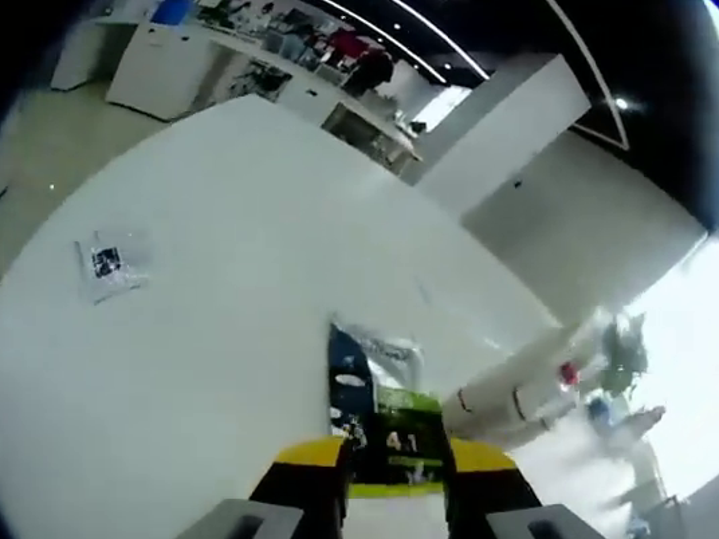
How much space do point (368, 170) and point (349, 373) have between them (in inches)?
23.60

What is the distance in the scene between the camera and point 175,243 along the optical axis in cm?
20.2

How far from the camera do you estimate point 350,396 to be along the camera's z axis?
202 millimetres

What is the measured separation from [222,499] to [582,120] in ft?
13.453

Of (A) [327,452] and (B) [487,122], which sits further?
(B) [487,122]

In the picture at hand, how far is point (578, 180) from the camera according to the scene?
7.580 ft

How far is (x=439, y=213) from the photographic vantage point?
871mm

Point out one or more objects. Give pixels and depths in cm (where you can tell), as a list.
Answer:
- small clear plastic bag [112,264]
- white table [226,365]: 16.4 cm

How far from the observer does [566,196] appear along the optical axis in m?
2.381

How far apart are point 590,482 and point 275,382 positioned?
698mm

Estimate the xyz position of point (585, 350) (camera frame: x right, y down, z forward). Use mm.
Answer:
(200, 66, 186)

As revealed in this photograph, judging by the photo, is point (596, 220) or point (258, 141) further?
point (596, 220)

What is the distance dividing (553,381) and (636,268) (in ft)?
8.553

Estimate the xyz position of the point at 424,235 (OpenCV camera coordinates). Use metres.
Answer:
(0.140, -0.077, 0.609)

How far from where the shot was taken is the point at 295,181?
16.06 inches

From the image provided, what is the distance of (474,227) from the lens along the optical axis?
3.249 metres

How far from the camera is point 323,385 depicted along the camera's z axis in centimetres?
19.8
